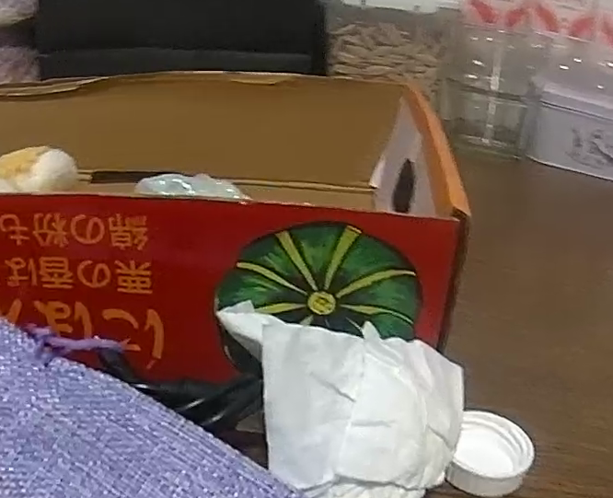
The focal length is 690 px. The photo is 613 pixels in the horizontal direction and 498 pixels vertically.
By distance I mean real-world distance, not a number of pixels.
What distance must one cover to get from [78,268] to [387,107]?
0.828 feet

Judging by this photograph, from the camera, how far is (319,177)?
0.423 m

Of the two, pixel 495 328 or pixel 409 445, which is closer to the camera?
pixel 409 445

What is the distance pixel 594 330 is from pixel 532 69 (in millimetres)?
353

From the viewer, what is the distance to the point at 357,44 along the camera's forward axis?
577 mm

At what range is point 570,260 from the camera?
0.368 meters

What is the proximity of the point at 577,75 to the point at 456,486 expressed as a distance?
1.678 feet

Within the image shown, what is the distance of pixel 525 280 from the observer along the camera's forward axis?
0.334 meters

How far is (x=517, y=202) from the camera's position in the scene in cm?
44.9

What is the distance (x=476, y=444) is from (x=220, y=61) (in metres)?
0.473

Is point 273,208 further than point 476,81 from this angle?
No

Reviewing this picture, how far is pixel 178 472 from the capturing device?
156mm

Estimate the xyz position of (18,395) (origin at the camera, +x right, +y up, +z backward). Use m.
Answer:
(-0.074, -0.036, -0.162)

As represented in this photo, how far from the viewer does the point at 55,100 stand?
0.415 m

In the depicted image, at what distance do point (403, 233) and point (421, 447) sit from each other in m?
0.058

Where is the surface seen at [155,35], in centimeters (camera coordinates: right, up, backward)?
(-13.0, 20.0, -59.6)

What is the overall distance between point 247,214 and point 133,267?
0.128ft

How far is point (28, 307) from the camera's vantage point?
8.20 inches

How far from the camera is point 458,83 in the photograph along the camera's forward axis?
56.7 cm

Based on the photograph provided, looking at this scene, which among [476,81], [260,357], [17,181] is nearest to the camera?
[260,357]

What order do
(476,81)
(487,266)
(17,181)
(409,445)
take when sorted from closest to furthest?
(409,445) < (17,181) < (487,266) < (476,81)

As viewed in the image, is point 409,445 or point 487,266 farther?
point 487,266

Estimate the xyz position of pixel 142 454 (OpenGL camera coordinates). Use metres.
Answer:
(-0.040, -0.049, -0.158)
